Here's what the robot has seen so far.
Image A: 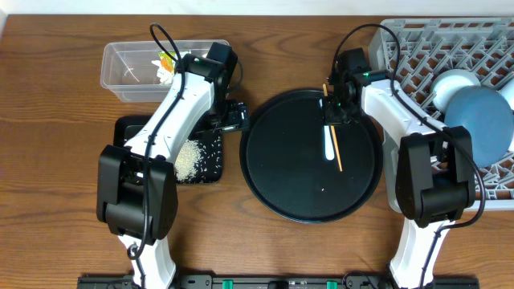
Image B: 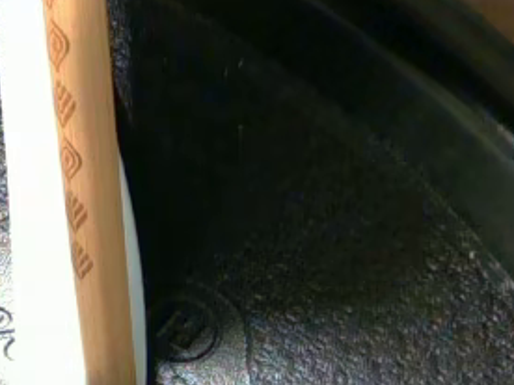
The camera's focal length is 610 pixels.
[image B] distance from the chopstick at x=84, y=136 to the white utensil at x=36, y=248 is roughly 28 mm
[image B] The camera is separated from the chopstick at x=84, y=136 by 81 mm.
